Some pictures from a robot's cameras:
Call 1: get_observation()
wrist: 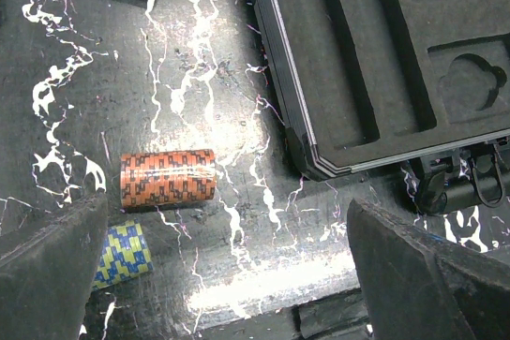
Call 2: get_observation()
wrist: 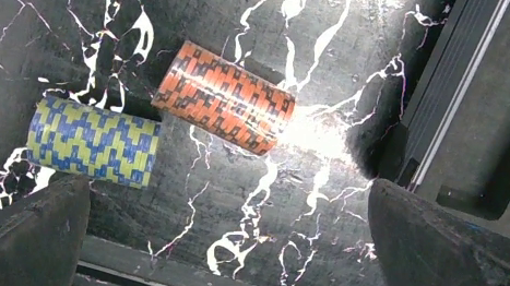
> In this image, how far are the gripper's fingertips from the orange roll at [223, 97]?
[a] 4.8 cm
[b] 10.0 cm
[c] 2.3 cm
b
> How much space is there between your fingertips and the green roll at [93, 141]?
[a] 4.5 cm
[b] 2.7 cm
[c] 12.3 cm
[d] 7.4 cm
c
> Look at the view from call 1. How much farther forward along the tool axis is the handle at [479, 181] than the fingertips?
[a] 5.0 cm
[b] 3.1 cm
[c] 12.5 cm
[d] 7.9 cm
c
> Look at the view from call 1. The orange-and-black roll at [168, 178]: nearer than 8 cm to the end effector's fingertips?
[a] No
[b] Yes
a
